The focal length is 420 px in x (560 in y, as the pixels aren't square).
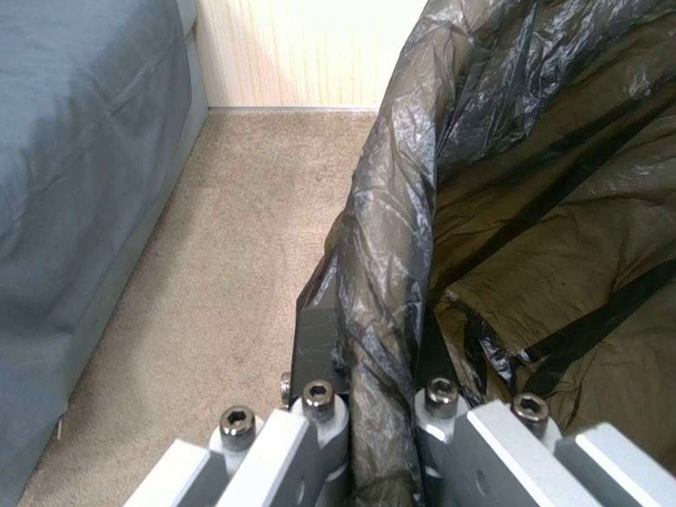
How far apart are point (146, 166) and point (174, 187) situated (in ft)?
0.740

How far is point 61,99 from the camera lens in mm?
521

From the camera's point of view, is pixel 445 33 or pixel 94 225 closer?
pixel 445 33

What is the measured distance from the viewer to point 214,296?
0.729 metres

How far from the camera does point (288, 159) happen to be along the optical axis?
953 millimetres

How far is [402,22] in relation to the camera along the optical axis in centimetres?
92.4

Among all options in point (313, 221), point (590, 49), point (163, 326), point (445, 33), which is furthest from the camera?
point (313, 221)

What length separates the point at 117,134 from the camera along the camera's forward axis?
1.990 ft

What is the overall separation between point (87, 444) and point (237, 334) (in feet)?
0.781

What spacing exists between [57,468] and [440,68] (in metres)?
0.654

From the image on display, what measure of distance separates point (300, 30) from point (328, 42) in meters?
0.065

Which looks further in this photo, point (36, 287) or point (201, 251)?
point (201, 251)

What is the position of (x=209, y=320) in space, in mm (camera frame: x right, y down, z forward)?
(-213, 83, 699)

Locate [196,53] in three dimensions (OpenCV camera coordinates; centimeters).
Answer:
(-32.4, -34.4, 97.1)

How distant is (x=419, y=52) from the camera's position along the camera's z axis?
0.130 meters

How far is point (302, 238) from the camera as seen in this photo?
31.51 inches

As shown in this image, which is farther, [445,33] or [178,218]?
[178,218]

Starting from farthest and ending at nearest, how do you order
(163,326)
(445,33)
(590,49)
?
1. (163,326)
2. (590,49)
3. (445,33)

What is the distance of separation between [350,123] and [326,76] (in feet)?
0.335

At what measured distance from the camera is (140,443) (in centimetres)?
57.9

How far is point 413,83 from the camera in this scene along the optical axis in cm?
12.5

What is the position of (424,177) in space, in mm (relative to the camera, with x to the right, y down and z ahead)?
(24, -16, 117)

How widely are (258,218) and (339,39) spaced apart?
1.213 ft
